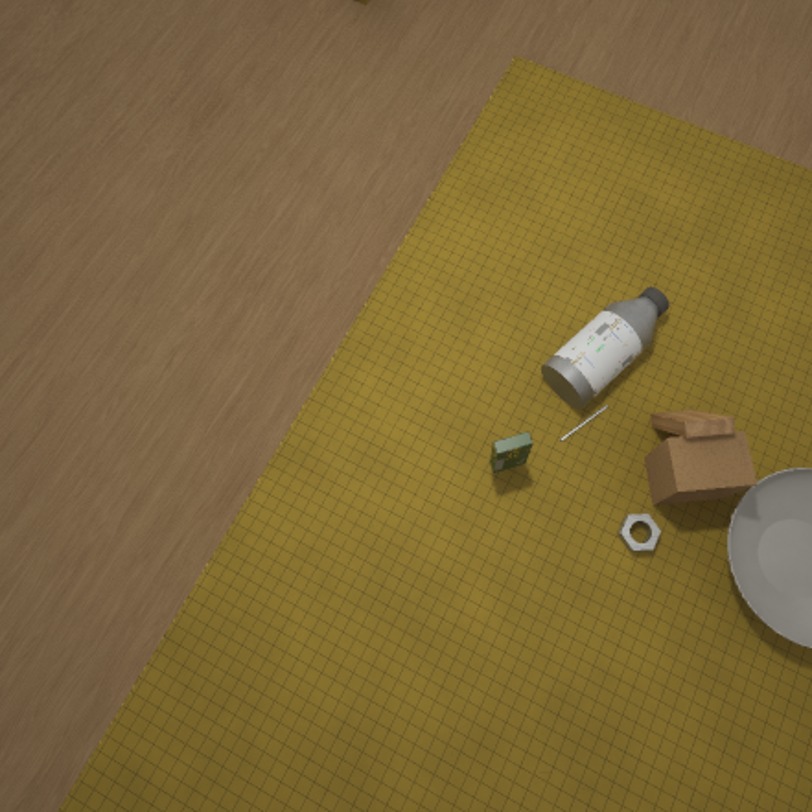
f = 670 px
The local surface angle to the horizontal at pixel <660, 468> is 90°.
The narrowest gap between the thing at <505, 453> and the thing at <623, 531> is 107 mm.
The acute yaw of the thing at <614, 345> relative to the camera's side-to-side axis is 41°.
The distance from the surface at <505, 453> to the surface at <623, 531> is 140 mm.
